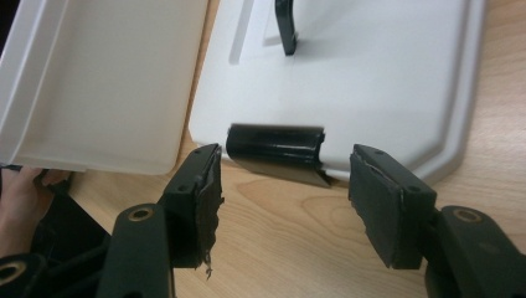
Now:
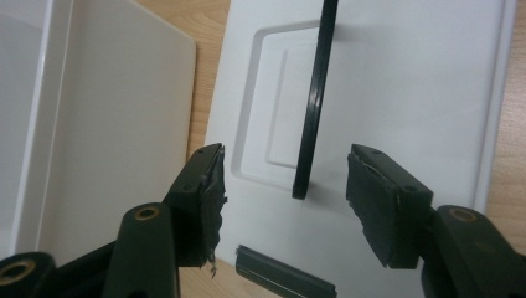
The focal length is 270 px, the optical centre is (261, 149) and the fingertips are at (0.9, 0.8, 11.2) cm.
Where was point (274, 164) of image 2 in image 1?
[270, 44]
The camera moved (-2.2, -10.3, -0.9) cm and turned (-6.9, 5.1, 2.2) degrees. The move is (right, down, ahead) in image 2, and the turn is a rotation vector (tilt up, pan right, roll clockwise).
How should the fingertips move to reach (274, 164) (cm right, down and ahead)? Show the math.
Match in image 1: (270, 44)
Lens distortion: small
With the camera's turn undone = (270, 44) rotated by (6.9, -5.1, -2.2) degrees = (241, 4)
Shift in y = 4 − 164 = -160 px
Pixels from centre = 4 − 149 = -145 px
Depth = (focal length × move down − pixels from centre × move ahead) / shift = (270 × (-10.3) − (-145) × (-0.9)) / (-160) = (-2781 − 130.5) / (-160) = -2911.5 / (-160) = 18.2 cm
Right of the camera = (x − centre x) × depth / focal length = (274 − 261) × 18.2 / 270 = 0.9 cm
Down from the camera = (y − centre y) × depth / focal length = (164 − 149) × 18.2 / 270 = 1.0 cm
From the fingertips = (right, down, depth) − fingertips = (0.9, 1.0, 18.2) − (0.9, 0.8, 11.2) = (0.0, 0.2, 7.0) cm
Between the fingers? no
